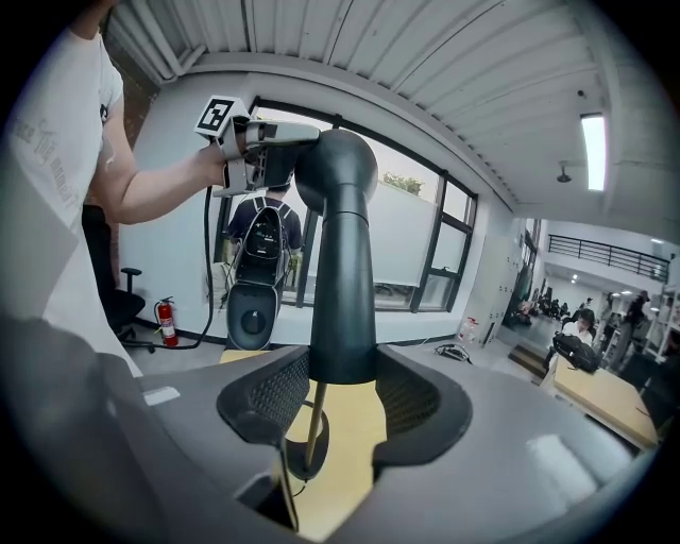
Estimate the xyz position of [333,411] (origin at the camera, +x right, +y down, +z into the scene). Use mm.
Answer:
(-26, 404, 362)

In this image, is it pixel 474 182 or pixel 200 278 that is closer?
pixel 200 278

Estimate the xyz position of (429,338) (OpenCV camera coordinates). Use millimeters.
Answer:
(1322, 1059, 2136)

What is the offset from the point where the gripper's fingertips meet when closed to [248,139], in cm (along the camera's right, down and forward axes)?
(-12.6, -23.5, 6.4)

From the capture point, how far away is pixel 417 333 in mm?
2020

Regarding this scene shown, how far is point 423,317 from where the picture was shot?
2154 millimetres

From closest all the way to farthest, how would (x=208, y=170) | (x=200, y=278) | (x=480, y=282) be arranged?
1. (x=208, y=170)
2. (x=200, y=278)
3. (x=480, y=282)

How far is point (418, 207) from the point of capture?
1.978 m

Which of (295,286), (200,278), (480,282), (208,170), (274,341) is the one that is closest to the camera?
(208,170)

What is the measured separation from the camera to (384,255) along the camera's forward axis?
1.980m

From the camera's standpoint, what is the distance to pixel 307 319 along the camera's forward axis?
156.5 cm

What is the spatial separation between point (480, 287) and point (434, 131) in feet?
7.560

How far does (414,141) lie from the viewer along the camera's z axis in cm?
156.6

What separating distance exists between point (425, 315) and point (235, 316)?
243.2cm

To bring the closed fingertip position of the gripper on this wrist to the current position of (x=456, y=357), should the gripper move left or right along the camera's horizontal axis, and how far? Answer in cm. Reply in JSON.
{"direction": "right", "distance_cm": 141.9}

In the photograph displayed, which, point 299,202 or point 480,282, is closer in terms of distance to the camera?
point 299,202

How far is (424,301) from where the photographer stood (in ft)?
8.166

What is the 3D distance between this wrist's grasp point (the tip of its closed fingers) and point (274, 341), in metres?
1.682

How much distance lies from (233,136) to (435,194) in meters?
2.590

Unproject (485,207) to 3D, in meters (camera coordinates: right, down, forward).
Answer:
(2.416, -1.030, 2.082)

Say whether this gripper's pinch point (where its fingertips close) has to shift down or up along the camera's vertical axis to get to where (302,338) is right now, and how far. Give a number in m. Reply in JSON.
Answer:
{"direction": "down", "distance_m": 0.672}

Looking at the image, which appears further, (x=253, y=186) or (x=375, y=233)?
(x=375, y=233)

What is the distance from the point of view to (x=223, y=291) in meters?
1.231

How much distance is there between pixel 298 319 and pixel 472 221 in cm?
309.9

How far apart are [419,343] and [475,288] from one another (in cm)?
129.3

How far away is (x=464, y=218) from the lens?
2375 mm

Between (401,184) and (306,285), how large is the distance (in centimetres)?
173.0
